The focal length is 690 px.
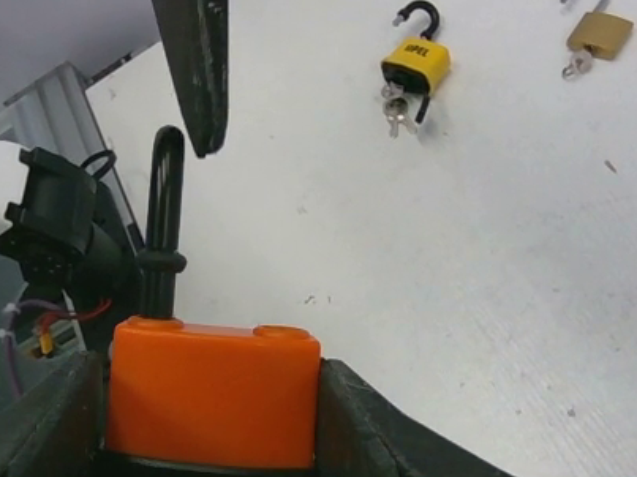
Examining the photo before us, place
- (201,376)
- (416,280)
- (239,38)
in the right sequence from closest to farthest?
(201,376)
(416,280)
(239,38)

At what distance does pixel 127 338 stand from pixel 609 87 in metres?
0.521

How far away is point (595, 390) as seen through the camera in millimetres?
464

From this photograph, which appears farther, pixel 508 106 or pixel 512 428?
pixel 508 106

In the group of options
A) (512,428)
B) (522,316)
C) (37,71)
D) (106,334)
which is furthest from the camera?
(37,71)

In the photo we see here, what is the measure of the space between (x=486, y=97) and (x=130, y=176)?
33.2 centimetres

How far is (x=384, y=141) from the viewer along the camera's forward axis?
598 mm

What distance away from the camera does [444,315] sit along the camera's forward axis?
51.4 cm

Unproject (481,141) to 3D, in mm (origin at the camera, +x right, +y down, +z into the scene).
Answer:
(126, -76, 574)

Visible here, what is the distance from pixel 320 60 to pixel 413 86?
0.348 feet

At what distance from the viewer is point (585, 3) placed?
0.605m

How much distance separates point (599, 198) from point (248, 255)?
0.269 meters

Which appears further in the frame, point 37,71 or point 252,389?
point 37,71

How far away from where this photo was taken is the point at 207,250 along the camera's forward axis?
0.598m

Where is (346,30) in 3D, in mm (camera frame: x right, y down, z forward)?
(24, -194, 668)

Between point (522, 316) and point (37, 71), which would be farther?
point (37, 71)

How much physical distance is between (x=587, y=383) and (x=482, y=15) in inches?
13.07

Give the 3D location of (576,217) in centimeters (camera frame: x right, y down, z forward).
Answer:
(18.2, -1.4, 52.2)

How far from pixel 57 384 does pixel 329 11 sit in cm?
62.3

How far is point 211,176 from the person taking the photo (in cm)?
63.5

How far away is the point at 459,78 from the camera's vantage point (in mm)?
608

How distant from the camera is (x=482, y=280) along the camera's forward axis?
1.702 feet

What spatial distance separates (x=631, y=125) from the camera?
0.544 m
